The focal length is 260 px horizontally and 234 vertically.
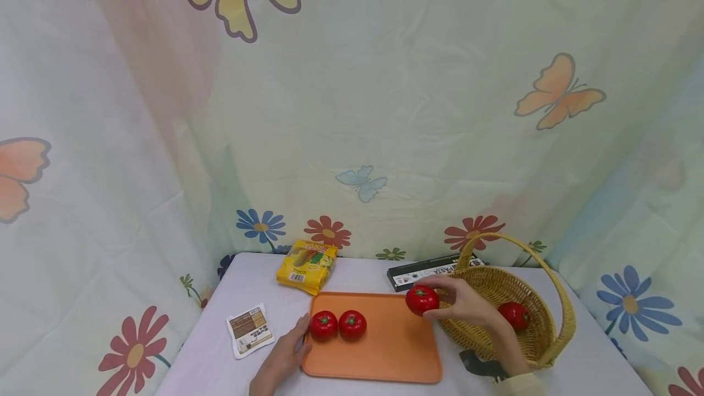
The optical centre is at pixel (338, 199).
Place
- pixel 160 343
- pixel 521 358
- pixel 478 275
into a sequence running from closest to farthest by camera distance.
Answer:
pixel 521 358
pixel 160 343
pixel 478 275

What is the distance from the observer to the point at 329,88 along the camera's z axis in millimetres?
487

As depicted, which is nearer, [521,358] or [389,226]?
[521,358]

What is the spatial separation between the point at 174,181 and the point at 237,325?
0.422 m

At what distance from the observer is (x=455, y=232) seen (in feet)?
2.484

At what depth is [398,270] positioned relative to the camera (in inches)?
29.57

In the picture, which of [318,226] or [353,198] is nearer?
[353,198]

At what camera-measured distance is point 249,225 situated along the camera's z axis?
31.51 inches

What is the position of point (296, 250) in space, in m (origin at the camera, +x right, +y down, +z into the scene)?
(-0.131, 0.177, 0.811)

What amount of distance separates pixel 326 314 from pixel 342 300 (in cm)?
8.7

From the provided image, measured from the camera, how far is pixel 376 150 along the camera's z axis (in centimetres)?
57.7

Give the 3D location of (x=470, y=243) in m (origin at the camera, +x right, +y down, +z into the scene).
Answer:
(0.319, 0.118, 0.629)

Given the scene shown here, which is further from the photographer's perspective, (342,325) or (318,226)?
(318,226)

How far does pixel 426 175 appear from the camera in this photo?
0.619 metres

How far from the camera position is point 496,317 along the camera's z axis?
0.446 meters

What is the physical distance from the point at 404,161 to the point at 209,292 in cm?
70.3

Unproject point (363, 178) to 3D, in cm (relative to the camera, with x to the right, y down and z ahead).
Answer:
(6.2, -5.6, 63.3)

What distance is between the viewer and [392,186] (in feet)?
2.111

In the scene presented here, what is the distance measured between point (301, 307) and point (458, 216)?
50.4cm

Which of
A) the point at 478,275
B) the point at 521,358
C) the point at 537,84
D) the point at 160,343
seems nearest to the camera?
the point at 521,358

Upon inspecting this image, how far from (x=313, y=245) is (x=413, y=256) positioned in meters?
0.316

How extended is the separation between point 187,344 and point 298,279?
12.14 inches

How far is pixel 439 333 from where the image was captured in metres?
0.617
